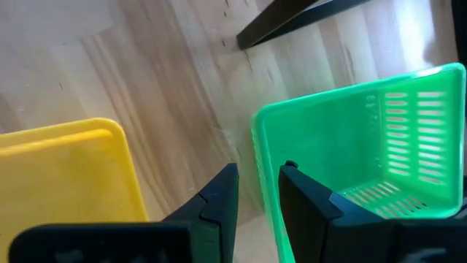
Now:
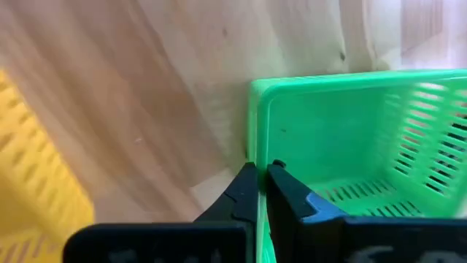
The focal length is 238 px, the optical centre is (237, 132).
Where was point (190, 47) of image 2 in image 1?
[236, 121]
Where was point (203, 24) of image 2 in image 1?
[245, 106]
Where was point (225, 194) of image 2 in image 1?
on the gripper
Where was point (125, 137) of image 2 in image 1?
[182, 185]
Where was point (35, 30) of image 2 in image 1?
[141, 110]
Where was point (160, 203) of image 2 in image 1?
hidden
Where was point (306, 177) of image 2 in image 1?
hidden
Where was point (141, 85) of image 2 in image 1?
[199, 146]
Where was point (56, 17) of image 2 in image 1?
[155, 102]
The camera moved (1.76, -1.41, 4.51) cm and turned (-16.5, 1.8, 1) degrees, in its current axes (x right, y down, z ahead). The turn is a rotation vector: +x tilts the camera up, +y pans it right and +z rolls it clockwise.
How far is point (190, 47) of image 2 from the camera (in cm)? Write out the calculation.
Same point in image 1: (236, 121)
Lens distortion: small
Corrected for the turn = (236, 121) rotated by (16.5, -1.8, -1) degrees = (227, 49)
Parallax in x = 227 - 190 = 37 px
Pixels from centre = 227 - 237 = -10 px
Depth = (focal length * move right - pixels from centre * move ahead) / parallax = (238 * 1.76 - (-10) * 4.51) / 37 = (418.88 - (-45.1)) / 37 = 463.98 / 37 = 12.5 cm
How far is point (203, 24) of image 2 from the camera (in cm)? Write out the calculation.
Same point in image 1: (245, 106)
Lens distortion: small
Corrected for the turn = (245, 106) rotated by (16.5, -1.8, -1) degrees = (237, 32)
Parallax in x = 237 - 203 = 34 px
Pixels from centre = 237 - 237 = 0 px
Depth = (focal length * move right - pixels from centre * move ahead) / parallax = (238 * 1.76 - 0 * 4.51) / 34 = (418.88 - 0) / 34 = 418.88 / 34 = 12.3 cm
